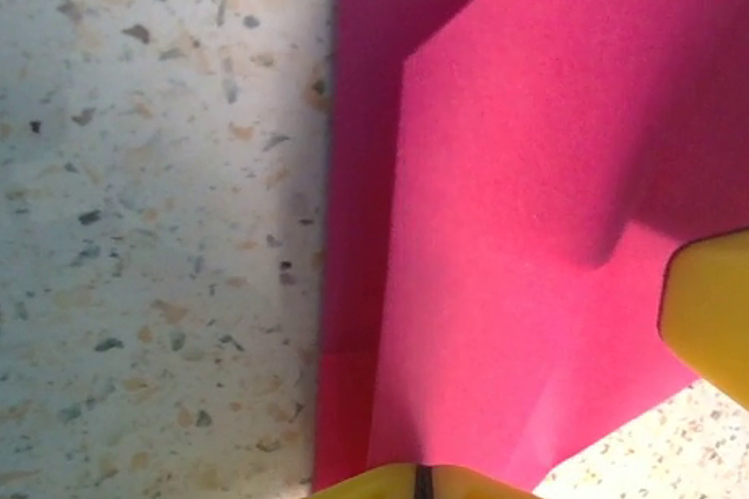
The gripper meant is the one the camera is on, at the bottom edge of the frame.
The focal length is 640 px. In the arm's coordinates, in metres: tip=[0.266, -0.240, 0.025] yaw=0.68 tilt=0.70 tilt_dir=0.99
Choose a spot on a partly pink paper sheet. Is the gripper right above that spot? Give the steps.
Partly pink paper sheet: at (598, 72)
Going straight down, the gripper lands at: (372, 453)
Offset right in the image: about 0.031 m
Offset up in the image: about 0.059 m
Image right, in the arm's axes = (cos(yaw), sin(yaw)) = (cos(0.68), sin(0.68)) = (0.778, 0.629)
Image up, in the arm's axes = (-sin(yaw), cos(yaw)) = (-0.629, 0.778)
Move = offset right * image right + offset up * image up = 0.031 * (0.778, 0.629) + 0.059 * (-0.629, 0.778) = (-0.013, 0.065) m
New position = tip + move = (0.266, -0.240) + (-0.013, 0.065) = (0.253, -0.175) m
Length of the move = sqrt((-0.013)^2 + 0.065^2) = 0.066 m
Lined up (within 0.02 m)? 0.066 >= 0.02, so no
